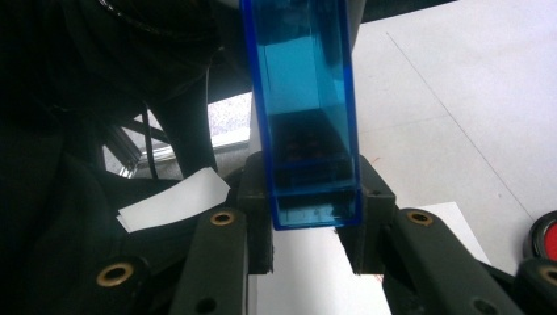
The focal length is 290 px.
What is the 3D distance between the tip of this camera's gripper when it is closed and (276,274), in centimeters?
11.6

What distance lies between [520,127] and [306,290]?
0.724 feet

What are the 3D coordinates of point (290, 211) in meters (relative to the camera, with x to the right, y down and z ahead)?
(0.004, 0.015, 0.079)

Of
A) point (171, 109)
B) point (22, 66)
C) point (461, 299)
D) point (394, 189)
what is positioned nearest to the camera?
point (461, 299)

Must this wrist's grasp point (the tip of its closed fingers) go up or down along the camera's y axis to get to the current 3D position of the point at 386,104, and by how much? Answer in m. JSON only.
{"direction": "up", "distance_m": 0.061}

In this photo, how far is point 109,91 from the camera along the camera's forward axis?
0.308m

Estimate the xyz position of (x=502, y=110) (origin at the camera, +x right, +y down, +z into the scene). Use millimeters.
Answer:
(201, -41, 254)

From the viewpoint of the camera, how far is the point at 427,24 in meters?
0.390

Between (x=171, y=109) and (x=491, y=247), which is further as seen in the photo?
(x=171, y=109)

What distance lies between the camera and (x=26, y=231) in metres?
0.207

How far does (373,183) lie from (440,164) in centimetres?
18.2

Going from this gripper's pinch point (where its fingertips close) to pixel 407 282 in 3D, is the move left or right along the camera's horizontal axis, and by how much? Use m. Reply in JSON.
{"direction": "right", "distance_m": 0.021}

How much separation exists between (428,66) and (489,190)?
0.178 meters

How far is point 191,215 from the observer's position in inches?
11.02

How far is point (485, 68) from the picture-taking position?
29.8 cm

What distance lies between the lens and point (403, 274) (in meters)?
0.067

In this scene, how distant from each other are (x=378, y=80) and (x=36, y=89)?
35.7 centimetres

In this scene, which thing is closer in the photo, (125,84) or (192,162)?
(125,84)

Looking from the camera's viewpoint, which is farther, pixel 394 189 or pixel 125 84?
pixel 125 84

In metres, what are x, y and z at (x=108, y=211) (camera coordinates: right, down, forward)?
(-0.159, 0.052, 0.266)

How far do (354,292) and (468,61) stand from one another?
0.938ft

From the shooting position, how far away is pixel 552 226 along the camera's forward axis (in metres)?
0.167

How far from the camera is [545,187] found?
0.197 m

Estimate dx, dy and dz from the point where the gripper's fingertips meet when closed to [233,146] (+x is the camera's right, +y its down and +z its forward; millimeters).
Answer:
(-219, -56, 1230)

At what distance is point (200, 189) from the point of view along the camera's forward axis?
1.015 feet

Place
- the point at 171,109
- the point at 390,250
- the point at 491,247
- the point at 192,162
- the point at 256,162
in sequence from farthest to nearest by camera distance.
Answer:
the point at 192,162 > the point at 171,109 > the point at 491,247 > the point at 256,162 > the point at 390,250

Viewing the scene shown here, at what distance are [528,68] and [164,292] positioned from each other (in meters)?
0.372
